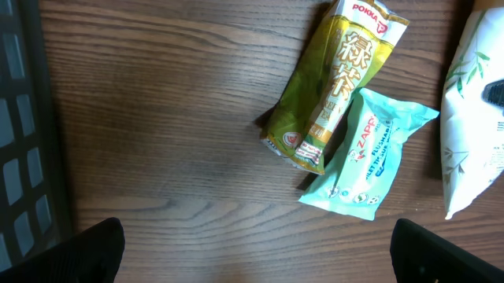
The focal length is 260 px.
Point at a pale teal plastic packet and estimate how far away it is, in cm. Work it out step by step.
Pixel: (347, 192)
Endpoints: (339, 212), (398, 100)
Span in pixels = sqrt((398 - 339)^2 + (212 - 100)^2) = 127 px
True span: about 11.6 cm
Distance = focal length * true span / span in pixels = 260 * 11.6 / 127 = 23.7 cm
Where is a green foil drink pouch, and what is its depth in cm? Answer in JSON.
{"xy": [359, 31], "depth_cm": 17.2}
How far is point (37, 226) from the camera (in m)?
0.175
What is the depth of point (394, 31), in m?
0.178
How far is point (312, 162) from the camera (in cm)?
18.3
